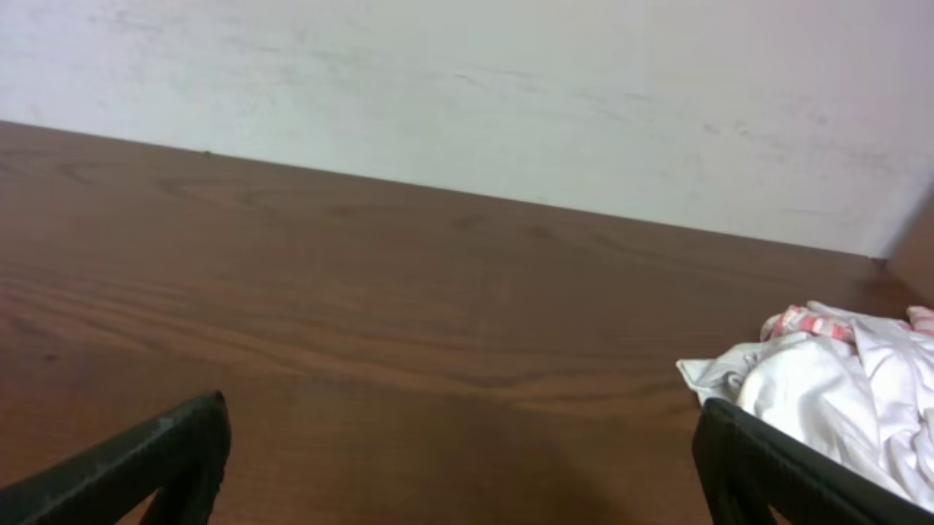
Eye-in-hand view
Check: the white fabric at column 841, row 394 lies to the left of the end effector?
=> no
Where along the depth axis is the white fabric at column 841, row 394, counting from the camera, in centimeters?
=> approximately 30.9 cm
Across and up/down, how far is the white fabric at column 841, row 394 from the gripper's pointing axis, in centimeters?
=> 24.9 cm right, 13.8 cm down
